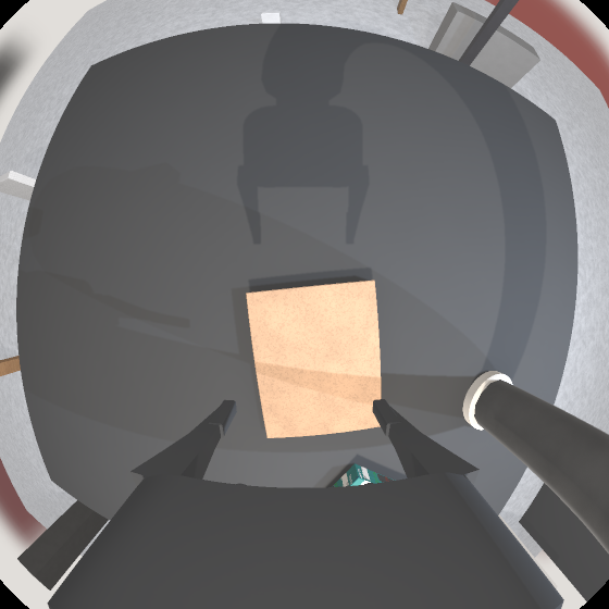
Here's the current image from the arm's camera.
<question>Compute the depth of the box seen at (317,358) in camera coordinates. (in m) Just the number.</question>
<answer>0.276</answer>
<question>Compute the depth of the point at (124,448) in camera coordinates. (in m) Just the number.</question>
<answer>0.309</answer>
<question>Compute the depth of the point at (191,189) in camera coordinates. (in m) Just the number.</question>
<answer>0.286</answer>
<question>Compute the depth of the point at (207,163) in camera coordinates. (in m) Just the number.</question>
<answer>0.284</answer>
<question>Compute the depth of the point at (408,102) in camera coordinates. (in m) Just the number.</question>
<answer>0.275</answer>
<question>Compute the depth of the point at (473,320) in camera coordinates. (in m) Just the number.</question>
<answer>0.293</answer>
